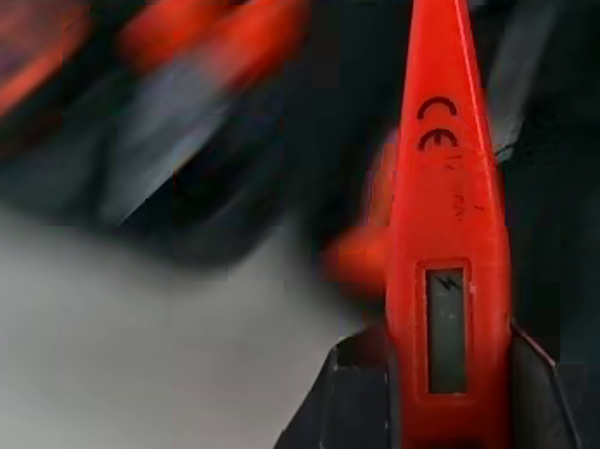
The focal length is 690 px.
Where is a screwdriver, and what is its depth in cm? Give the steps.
Location: (450, 240)
Edges: (387, 287), (508, 284)
Span in pixels = sqrt((508 - 387)^2 + (287 - 284)^2) = 121 px
True span ≈ 1.6 cm
Depth = focal length * true span / span in pixels = 690 * 1.6 / 121 = 9.1 cm
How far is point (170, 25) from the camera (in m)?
0.191
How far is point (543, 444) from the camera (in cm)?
7.8
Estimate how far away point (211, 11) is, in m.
0.193
